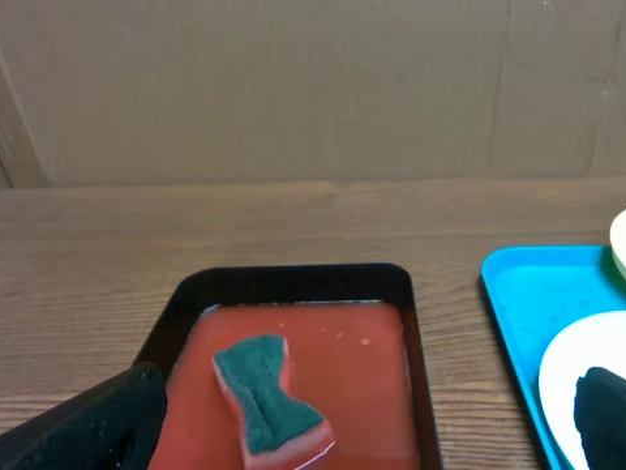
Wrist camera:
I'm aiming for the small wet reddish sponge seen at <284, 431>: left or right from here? left
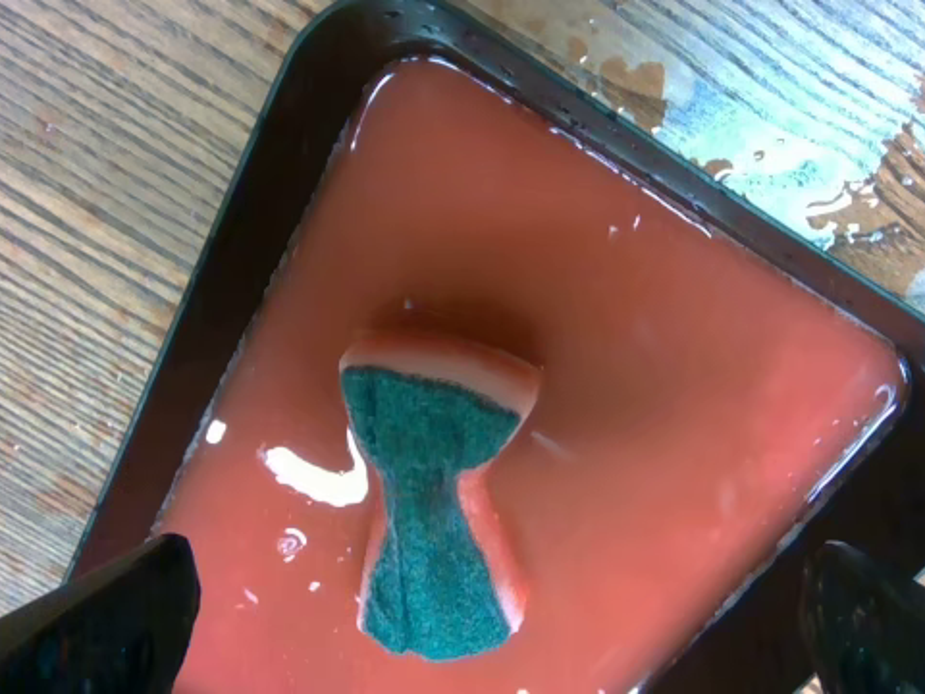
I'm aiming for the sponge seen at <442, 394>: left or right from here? left
